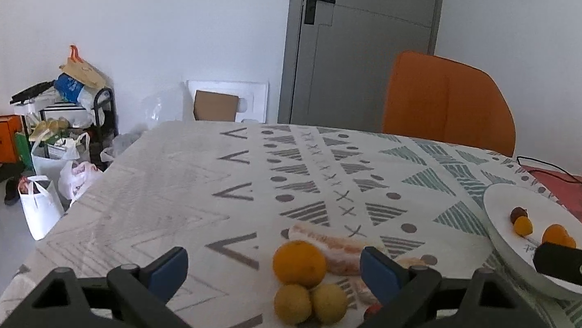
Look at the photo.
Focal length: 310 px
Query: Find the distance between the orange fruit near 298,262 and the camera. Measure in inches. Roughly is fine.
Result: 8 in.
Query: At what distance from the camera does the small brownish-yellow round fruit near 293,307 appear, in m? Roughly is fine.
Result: 0.18 m.
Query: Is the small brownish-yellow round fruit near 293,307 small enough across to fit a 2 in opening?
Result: Yes.
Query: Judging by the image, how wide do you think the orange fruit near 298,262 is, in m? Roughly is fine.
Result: 0.04 m.
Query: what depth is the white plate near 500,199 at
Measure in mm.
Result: 305 mm.
